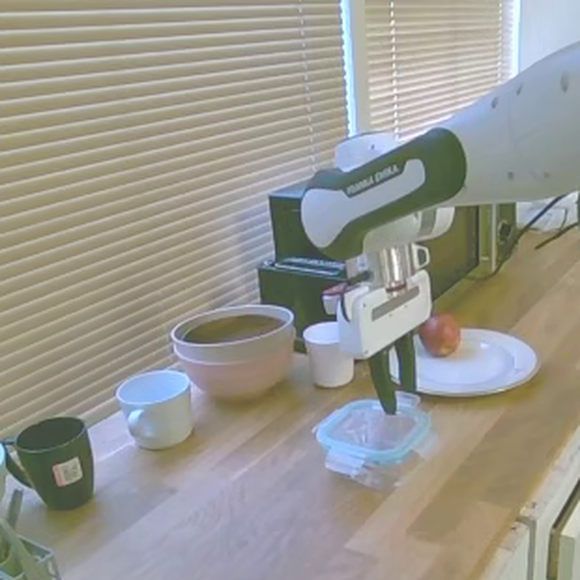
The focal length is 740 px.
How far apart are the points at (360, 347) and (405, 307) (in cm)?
11.8
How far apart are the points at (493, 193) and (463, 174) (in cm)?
3.1
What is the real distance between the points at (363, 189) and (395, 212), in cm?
4.5
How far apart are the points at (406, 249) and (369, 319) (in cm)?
9.9
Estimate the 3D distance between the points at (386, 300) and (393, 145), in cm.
18.7
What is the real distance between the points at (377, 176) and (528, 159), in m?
0.16
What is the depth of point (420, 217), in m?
0.81
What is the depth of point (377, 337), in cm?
91.2
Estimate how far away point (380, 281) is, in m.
0.91
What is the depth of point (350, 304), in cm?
87.9
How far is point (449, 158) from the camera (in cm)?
62.9
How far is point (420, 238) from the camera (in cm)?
83.3
